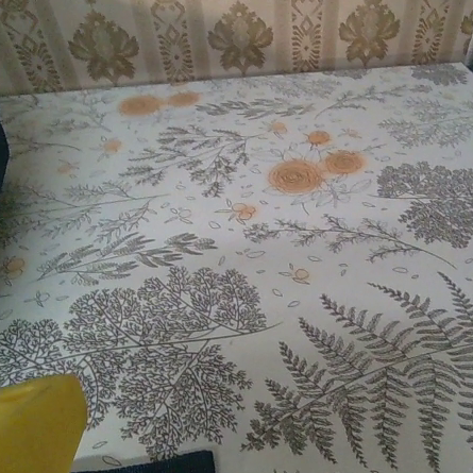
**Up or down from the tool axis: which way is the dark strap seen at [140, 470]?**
Move down.

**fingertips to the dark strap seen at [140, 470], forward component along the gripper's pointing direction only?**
Estimated 4.2 cm.

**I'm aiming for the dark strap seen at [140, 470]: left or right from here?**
Left, no doubt.

